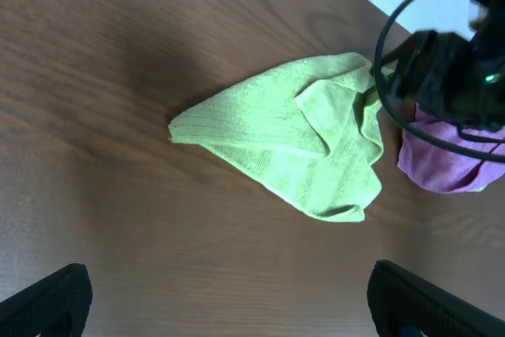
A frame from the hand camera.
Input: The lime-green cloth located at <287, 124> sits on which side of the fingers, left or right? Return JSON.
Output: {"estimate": "right"}
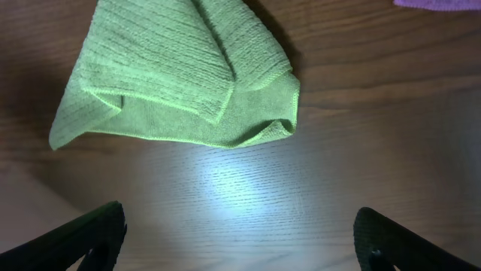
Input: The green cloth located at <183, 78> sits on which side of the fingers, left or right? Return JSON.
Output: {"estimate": "left"}
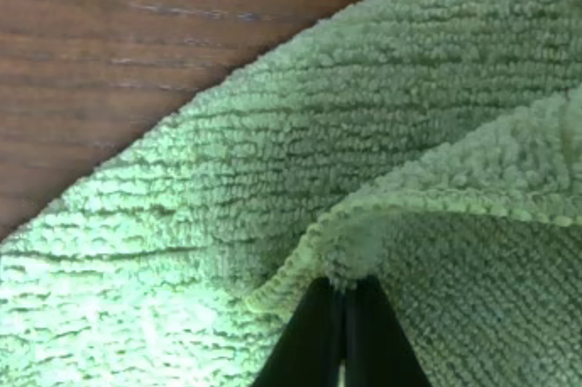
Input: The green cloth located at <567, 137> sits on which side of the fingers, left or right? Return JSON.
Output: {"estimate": "right"}
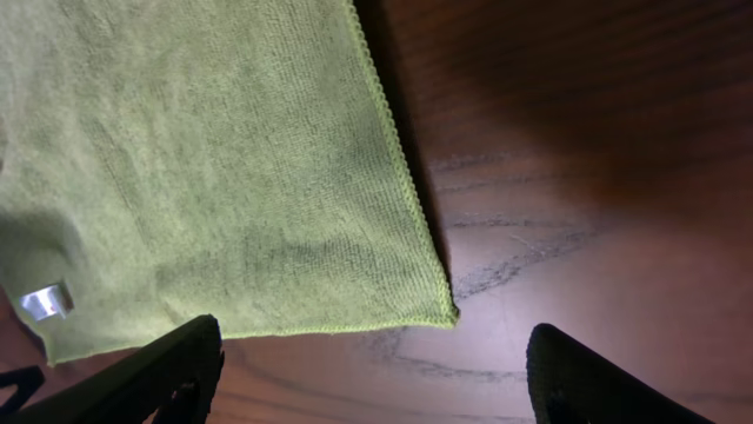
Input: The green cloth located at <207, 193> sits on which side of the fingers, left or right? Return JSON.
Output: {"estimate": "left"}
